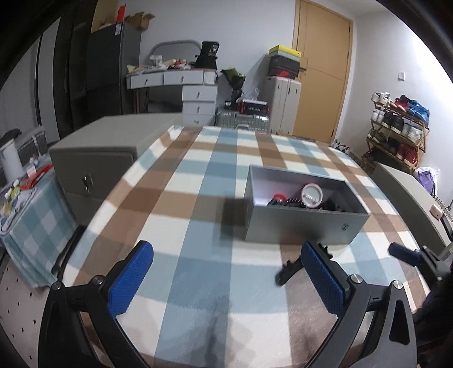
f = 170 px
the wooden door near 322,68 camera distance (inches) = 62.1
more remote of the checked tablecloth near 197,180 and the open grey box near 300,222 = checked tablecloth
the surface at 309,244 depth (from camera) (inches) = 3.9
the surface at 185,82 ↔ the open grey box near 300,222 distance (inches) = 65.8
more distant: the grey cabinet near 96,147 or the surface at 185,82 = surface at 185,82
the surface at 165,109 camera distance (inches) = 67.4
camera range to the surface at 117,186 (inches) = 10.6
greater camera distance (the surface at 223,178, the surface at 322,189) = surface at 223,178
